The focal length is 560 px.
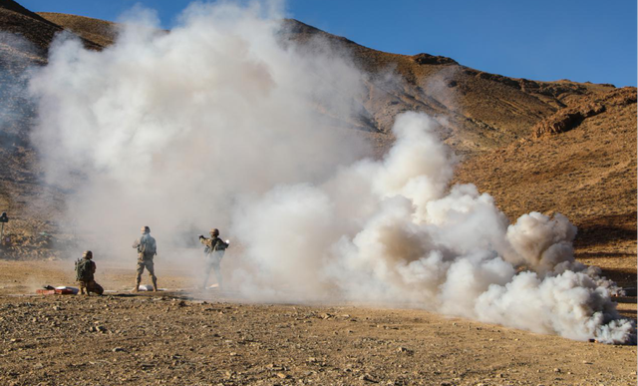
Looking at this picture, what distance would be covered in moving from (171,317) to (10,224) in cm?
1891

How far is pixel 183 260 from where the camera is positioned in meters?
26.1

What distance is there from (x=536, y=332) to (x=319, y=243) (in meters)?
7.11

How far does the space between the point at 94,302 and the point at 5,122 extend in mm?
36588

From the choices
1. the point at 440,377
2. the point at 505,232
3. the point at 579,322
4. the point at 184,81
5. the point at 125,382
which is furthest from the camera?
the point at 184,81

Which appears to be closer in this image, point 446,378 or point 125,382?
point 125,382

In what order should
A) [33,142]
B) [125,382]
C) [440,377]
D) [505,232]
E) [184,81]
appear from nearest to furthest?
[125,382]
[440,377]
[505,232]
[184,81]
[33,142]

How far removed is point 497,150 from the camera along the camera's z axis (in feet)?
167

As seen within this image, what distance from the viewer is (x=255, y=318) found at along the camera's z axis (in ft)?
38.7

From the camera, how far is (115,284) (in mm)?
16625

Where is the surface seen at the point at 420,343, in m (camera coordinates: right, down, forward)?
(1.96, 2.91, 10.74)

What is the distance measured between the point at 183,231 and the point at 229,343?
68.5 feet

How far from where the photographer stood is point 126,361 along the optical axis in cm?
745

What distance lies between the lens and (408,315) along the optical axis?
14.3 m

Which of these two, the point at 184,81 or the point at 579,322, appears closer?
the point at 579,322

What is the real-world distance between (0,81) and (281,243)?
1525 inches

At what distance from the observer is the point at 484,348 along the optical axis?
10875 millimetres

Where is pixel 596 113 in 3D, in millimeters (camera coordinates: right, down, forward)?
(24291, -6978, 48625)

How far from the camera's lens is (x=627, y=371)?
33.6ft

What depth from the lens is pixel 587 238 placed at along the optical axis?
101 ft

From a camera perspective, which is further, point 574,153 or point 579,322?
point 574,153

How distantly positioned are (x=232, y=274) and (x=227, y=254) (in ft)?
18.6

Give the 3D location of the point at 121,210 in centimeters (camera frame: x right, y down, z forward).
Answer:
(-1044, 95, 2933)
